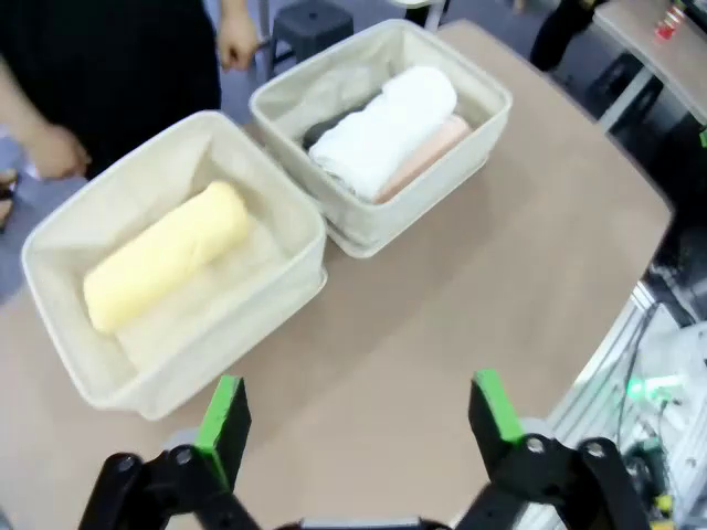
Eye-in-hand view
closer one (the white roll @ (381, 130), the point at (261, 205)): the white roll @ (381, 130)
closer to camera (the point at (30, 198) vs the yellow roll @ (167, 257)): the yellow roll @ (167, 257)
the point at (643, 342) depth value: 65.0cm
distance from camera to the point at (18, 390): 38.0cm
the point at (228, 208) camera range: 43.4cm
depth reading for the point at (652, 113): 158.9cm
